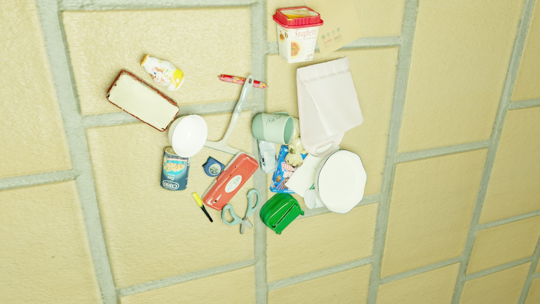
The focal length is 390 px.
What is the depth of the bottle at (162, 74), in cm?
98.0
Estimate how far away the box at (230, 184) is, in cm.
117.7
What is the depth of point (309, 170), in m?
1.267
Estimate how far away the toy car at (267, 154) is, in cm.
119.3
